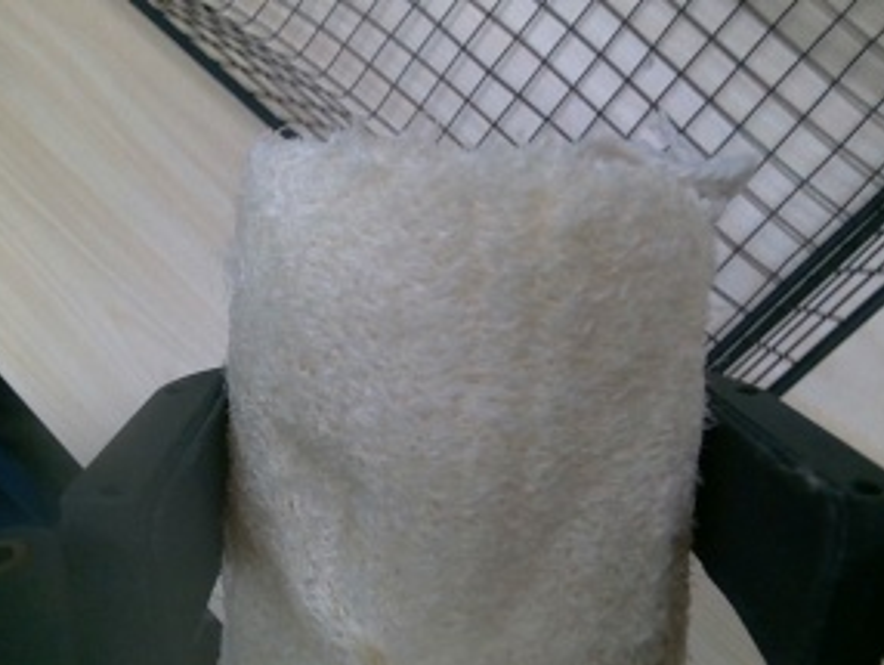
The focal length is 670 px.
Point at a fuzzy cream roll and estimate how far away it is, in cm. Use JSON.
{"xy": [468, 313], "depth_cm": 6.7}
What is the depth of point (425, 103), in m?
0.244
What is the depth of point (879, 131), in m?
0.196
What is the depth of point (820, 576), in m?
0.067
